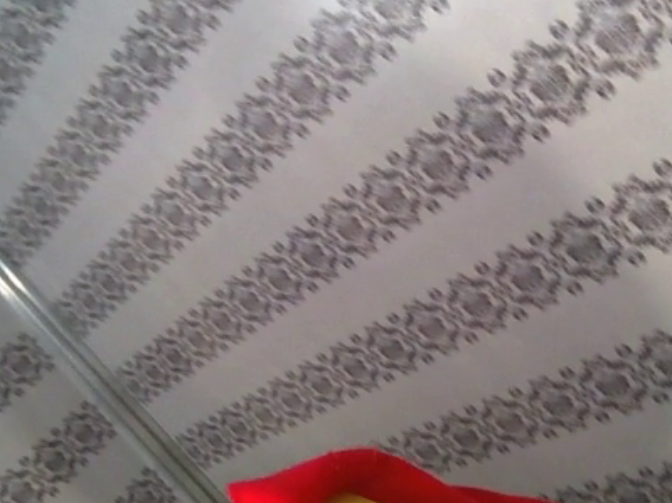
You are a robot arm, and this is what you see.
Prompt: checking depth order, the spot at x=549, y=360 or the spot at x=93, y=128 nearer the camera?
Response: the spot at x=549, y=360

Prompt: the depth at the spot at x=292, y=317? [mm]
Response: roughly 771mm

Prompt: Checking: how far is the spot at x=474, y=480 from my camera right now? [mm]
Response: roughly 769mm

Prompt: What distance is the spot at x=388, y=194 from the camera at? [mm]
Response: roughly 644mm

Prompt: depth from camera for the spot at x=332, y=259
[mm]
Response: roughly 708mm

Prompt: I'm checking: the spot at x=125, y=37 further than 300mm from the camera?
Response: yes

Prompt: How far is the spot at x=549, y=360 to the spot at x=388, y=194? [mm]
Response: roughly 226mm

Prompt: I want to know how far the spot at x=93, y=128 is from the spot at x=474, y=480. [mm]
Response: roughly 604mm

